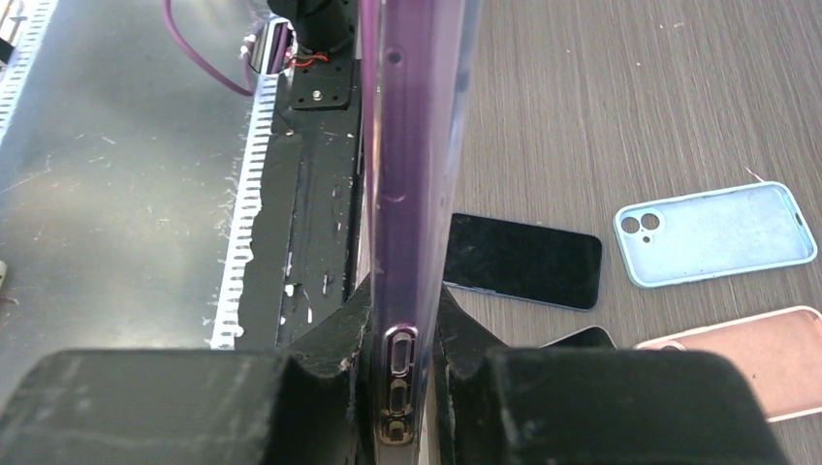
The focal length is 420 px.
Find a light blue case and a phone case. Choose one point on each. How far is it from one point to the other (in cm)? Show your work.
Light blue case: at (726, 232), depth ~ 36.8 cm
Phone case: at (769, 343), depth ~ 33.6 cm
Gap in the image plane ~ 9.1 cm
Depth gap = 36.8 - 33.6 = 3.2 cm
Straight-line distance = sqrt(gap in the image plane**2 + depth gap**2) = sqrt(9.1**2 + 3.2**2) = 9.6 cm
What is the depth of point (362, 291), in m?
0.12
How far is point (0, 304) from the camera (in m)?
0.45
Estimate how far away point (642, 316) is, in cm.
35.8
